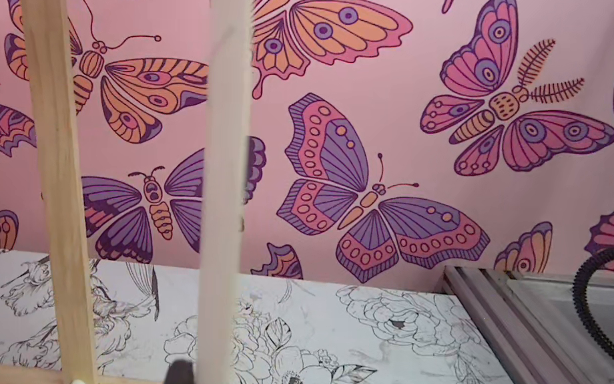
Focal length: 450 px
1. Is the surface at (494, 23) out past 70 cm from the camera?
No
2. Identify the one closer to the camera: the surface at (492, 214) or the surface at (352, 17).
surface at (352, 17)
3. Is the surface at (360, 121) nearer than 89 cm to the camera or not?
Yes
4. Please tell me the depth of the surface at (539, 21) as seen from the camera. (in centimeters) Number only.
55.6
5. Tell me how far into the scene the surface at (333, 303) sits, measured from the camera. (in centimeters) Number only.
55.4
